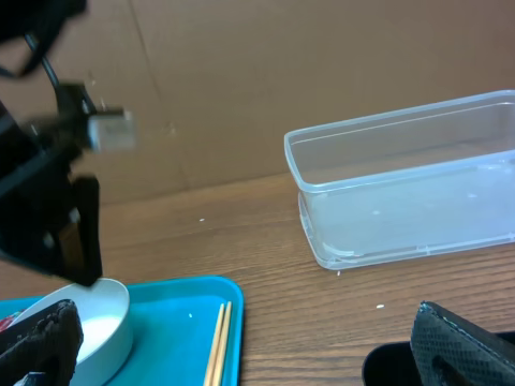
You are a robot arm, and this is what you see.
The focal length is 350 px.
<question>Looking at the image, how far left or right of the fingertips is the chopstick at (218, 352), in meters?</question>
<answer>0.024 m left</answer>
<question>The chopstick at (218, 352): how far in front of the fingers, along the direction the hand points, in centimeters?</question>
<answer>14.5 cm</answer>
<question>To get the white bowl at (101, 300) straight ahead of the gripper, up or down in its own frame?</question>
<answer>down</answer>
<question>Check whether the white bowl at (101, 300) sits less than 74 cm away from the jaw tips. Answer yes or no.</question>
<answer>yes</answer>
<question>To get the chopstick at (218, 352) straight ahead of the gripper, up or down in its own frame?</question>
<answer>down</answer>
